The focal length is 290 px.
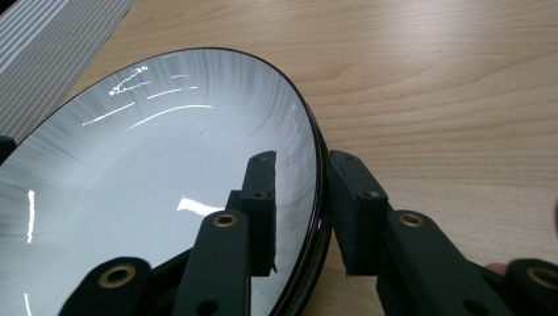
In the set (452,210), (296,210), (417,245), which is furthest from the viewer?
(452,210)

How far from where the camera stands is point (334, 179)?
8.5 cm

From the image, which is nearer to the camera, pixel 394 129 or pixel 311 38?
pixel 394 129

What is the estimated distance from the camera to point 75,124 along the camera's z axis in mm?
173

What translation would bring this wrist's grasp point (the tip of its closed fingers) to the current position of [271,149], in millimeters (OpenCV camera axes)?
(-12, -10, 22)

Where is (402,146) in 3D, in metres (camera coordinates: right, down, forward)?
(0.066, -0.006, 0.152)

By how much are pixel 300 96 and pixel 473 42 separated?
0.451ft

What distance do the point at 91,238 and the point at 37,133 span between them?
0.231 feet

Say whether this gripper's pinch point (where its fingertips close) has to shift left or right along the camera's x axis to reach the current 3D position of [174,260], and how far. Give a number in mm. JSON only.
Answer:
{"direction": "left", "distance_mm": 33}

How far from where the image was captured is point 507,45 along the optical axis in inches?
6.56

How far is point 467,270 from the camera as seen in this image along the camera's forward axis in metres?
0.05

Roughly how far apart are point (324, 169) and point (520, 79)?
5.44 inches

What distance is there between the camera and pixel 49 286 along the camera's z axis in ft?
0.45

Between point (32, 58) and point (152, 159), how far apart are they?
32.2 cm

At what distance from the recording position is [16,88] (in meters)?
0.32

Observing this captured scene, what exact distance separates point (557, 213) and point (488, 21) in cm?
12.6

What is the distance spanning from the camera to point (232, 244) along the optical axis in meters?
0.06

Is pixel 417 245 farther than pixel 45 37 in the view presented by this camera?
No

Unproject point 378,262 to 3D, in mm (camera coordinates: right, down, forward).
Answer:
(26, 27, 73)

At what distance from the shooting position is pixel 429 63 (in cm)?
17.6

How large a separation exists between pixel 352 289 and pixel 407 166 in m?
0.07

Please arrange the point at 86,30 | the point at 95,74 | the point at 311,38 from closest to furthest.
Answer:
the point at 311,38 → the point at 95,74 → the point at 86,30

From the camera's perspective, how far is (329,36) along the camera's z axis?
21.5 cm

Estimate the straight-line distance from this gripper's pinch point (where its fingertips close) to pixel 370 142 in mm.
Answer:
65

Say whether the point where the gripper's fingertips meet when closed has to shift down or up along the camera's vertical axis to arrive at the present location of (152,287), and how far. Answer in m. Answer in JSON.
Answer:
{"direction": "down", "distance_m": 0.019}

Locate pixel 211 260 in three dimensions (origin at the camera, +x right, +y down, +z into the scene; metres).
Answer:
(-0.013, 0.020, 0.056)

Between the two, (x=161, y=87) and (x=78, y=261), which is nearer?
(x=78, y=261)
